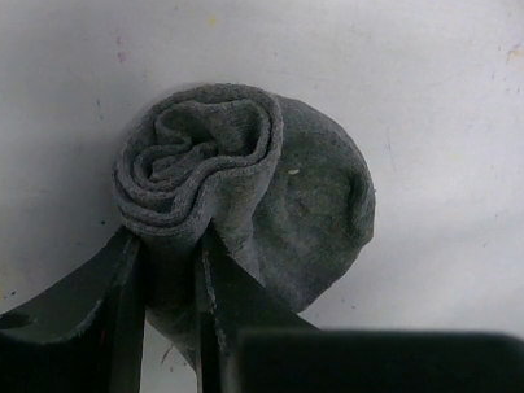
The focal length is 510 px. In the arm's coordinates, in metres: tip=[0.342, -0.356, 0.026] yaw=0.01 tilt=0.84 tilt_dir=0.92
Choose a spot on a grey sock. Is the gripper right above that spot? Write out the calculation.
Grey sock: pixel (241, 158)
Going straight down, the gripper lands at: (147, 214)
Gap right in the image ~ 0.009 m
Gap up in the image ~ 0.023 m
Image right, in the arm's axes = (cos(yaw), sin(yaw)) = (cos(0.01), sin(0.01)) = (1.000, 0.010)
Image up, in the arm's axes = (-sin(yaw), cos(yaw)) = (-0.010, 1.000)
Move = gap right * image right + gap up * image up = 0.009 * (1.000, 0.010) + 0.023 * (-0.010, 1.000) = (0.009, 0.023) m
New position = tip + move = (0.342, -0.356) + (0.009, 0.023) = (0.351, -0.333) m
Length of the move = sqrt(0.009**2 + 0.023**2) = 0.025 m
Lined up (within 0.02 m)? 0.025 >= 0.02, so no
